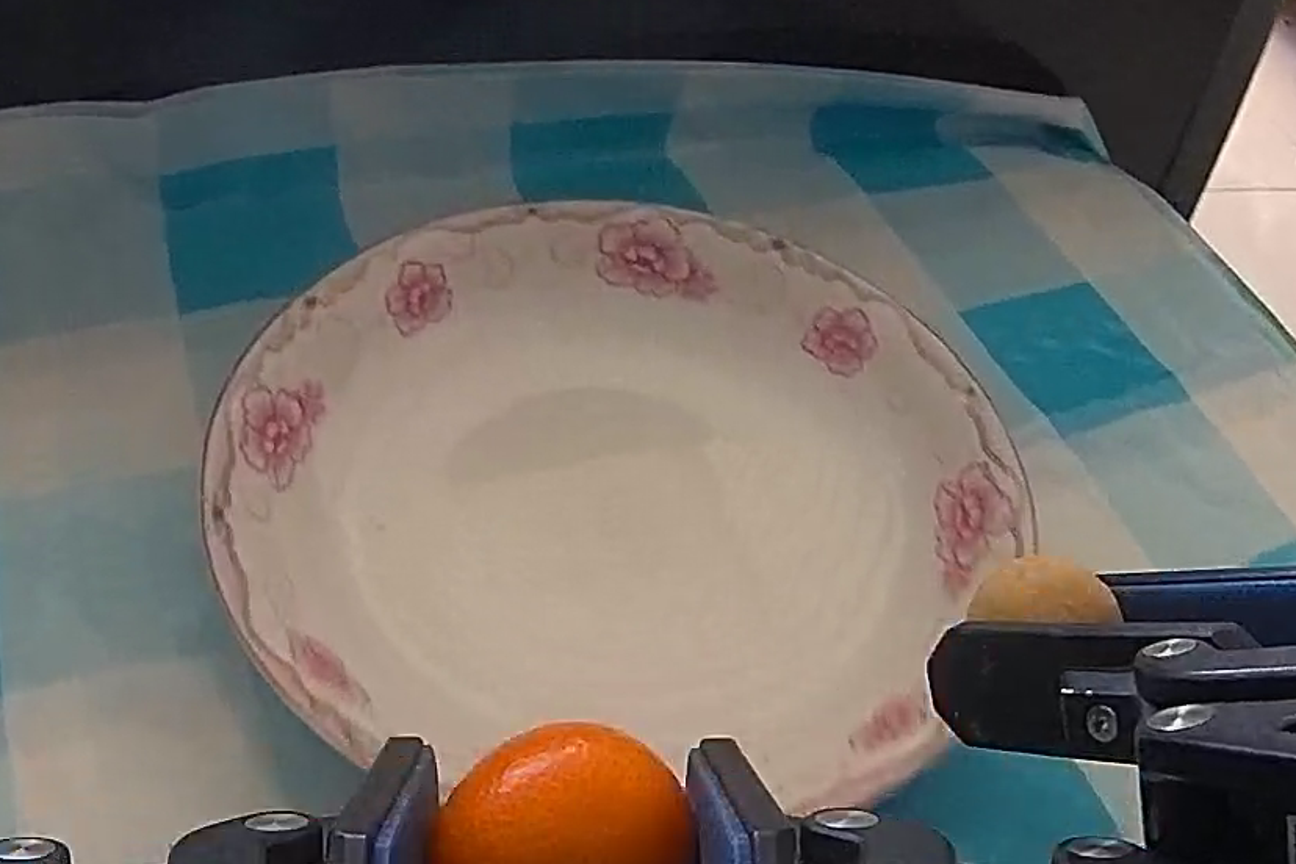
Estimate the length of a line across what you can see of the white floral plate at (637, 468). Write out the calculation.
Physical span: about 18.0 cm
Opposite edges: (203, 461), (1032, 536)
Apparent span = sqrt((1032 - 203)^2 + (536 - 461)^2) = 832 px
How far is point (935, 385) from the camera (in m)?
0.280
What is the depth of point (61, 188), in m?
0.317
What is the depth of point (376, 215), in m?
0.349
